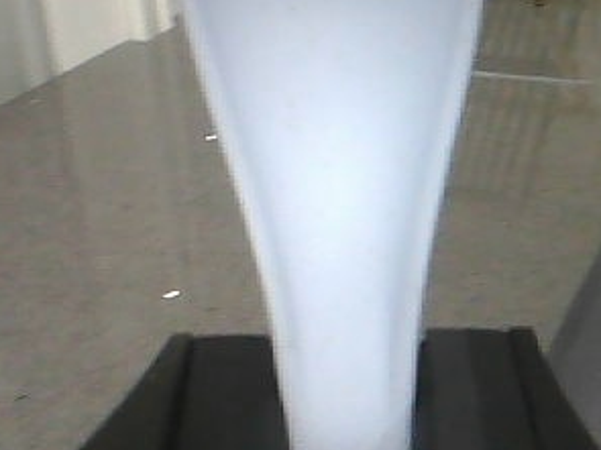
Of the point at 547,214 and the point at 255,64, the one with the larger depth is the point at 547,214.
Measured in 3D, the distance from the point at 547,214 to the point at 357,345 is 651 millimetres.
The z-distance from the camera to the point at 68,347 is 647 millimetres.
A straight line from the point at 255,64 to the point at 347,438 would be 44 millimetres long.
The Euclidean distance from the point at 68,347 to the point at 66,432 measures 83 millimetres.
